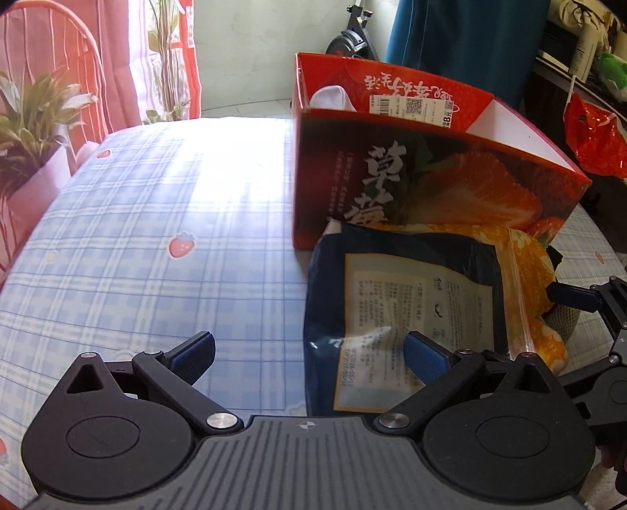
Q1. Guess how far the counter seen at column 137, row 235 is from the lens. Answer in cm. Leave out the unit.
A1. 25.9

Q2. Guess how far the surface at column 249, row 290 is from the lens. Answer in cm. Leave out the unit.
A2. 23.2

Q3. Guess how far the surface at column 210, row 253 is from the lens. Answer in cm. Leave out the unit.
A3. 25.3

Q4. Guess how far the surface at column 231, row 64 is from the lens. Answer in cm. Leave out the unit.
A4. 156.0

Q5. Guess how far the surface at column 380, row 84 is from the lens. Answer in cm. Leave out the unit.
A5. 33.8

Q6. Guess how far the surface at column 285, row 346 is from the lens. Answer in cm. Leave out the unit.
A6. 20.4

